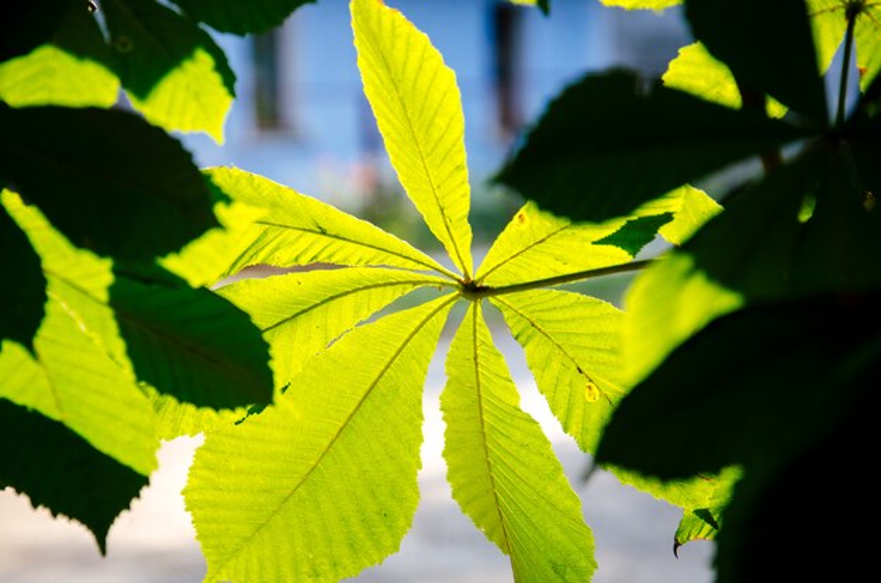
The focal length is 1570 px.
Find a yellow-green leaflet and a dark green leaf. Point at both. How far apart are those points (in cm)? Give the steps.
Yellow-green leaflet: at (310, 230), depth: about 69.7 cm
Dark green leaf: at (629, 145), depth: about 52.5 cm
Gap across the image: about 12.3 cm
Depth gap = 69.7 - 52.5 = 17.2 cm
Total distance = sqrt(gap across the image^2 + depth gap^2) = sqrt(12.3^2 + 17.2^2) = 21.1 cm
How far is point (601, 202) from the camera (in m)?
0.531
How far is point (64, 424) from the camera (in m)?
0.602
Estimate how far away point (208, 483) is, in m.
0.678
